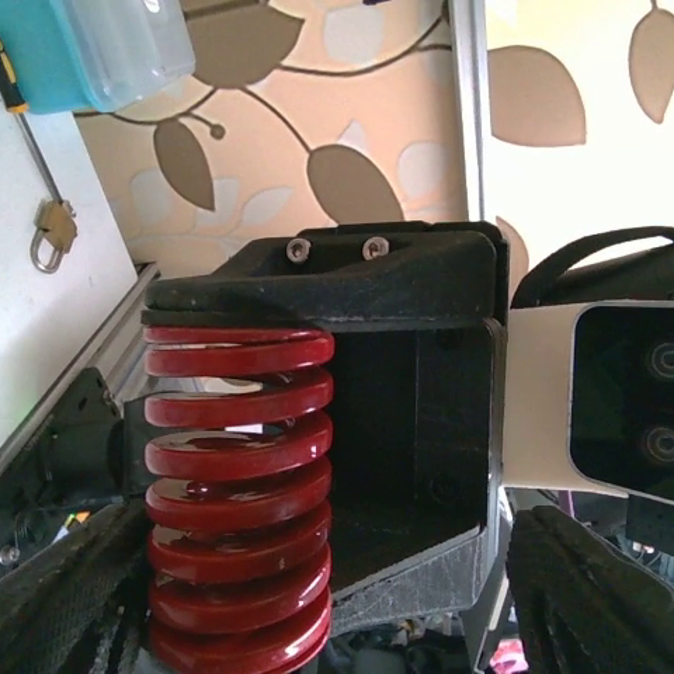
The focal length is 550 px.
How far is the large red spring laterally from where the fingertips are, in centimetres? Estimate: 1.4 centimetres to the left.
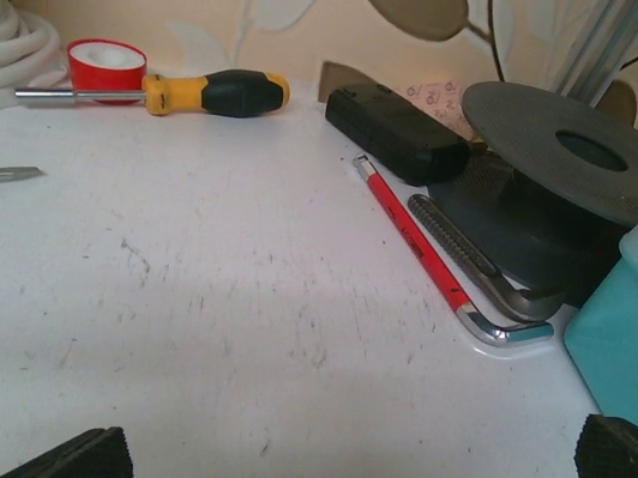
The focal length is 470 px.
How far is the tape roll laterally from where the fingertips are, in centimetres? Estimate: 17.2 centimetres to the left.
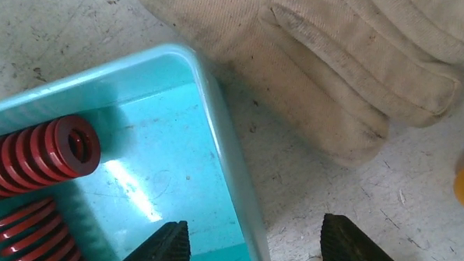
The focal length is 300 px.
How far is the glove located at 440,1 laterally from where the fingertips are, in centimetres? Estimate: 7.8 centimetres to the right.
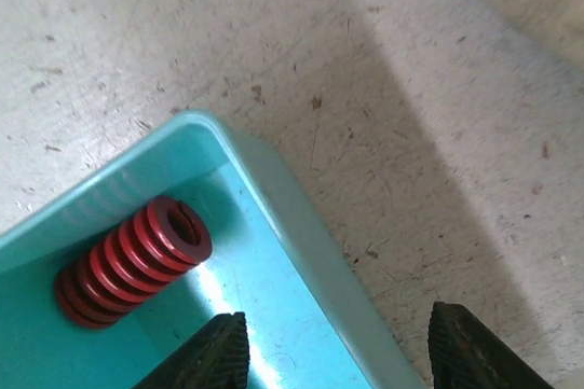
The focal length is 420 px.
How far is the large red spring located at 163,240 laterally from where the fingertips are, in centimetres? Estimate: 5.8 centimetres to the left.
